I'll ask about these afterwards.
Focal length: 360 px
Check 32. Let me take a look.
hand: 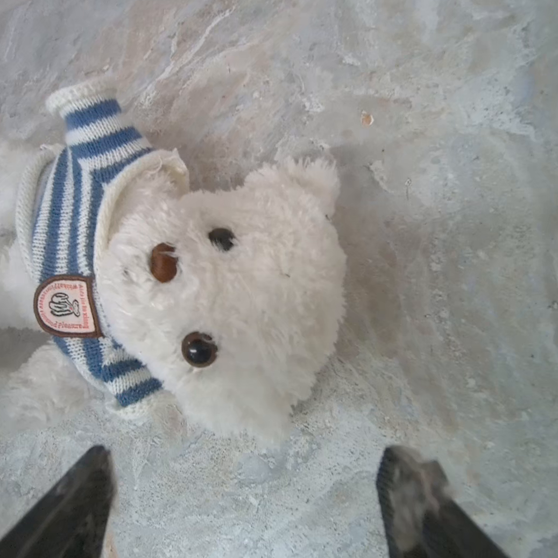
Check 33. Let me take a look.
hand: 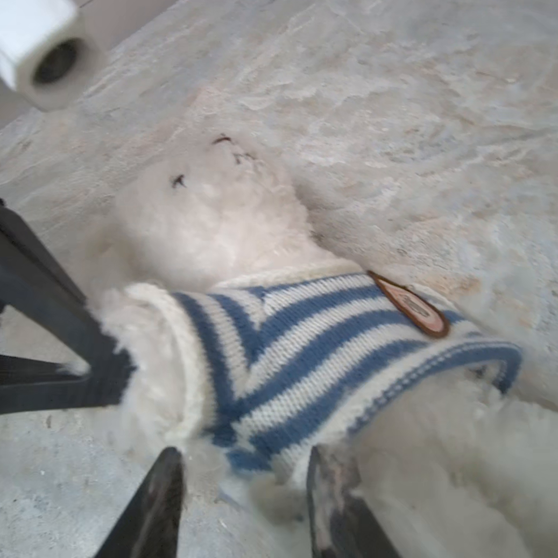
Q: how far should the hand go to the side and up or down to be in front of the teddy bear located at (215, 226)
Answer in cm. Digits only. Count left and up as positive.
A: +0.9, +2.0
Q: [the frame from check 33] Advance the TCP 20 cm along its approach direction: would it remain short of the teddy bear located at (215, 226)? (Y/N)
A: N
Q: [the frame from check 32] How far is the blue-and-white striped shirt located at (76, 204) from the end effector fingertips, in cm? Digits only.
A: 16.3
